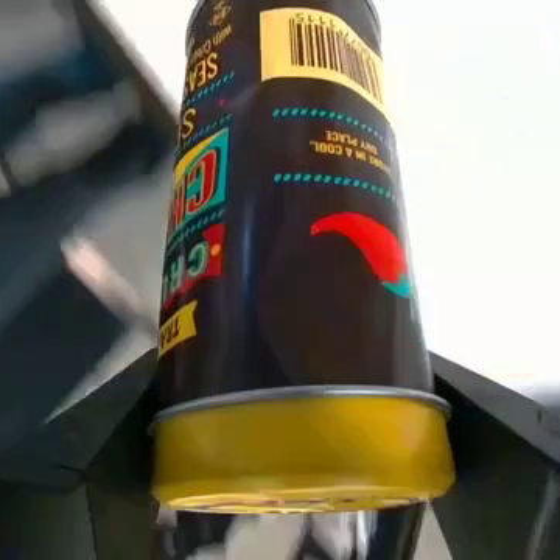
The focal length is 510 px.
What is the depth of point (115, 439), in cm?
6.8
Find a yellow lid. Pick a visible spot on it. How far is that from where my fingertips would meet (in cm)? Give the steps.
Where the fingertips would meet: pixel (292, 368), depth ≈ 10.9 cm
Yellow lid: pixel (339, 451), depth ≈ 6.7 cm
Ahead = object depth - fingertip depth = 6.7 - 10.9 = -4.2 cm
Right of the fingertips ≈ 0.2 cm
Down from the fingertips ≈ 0.4 cm
Straight-line distance = √(ahead² + right² + down²) = √((-4.2)² + 0.2² + 0.4²) = 4.2 cm
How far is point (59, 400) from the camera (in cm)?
21.5
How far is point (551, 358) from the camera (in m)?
0.310
